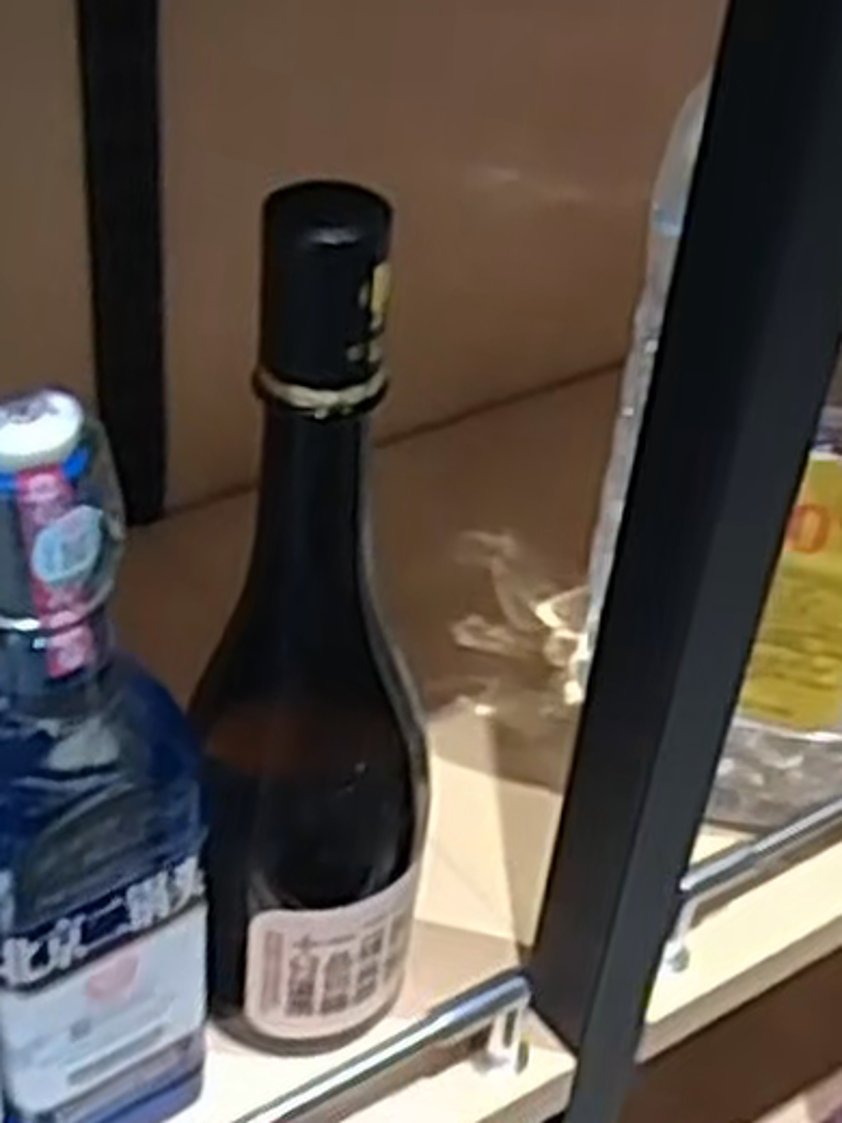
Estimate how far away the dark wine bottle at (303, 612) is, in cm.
45.3
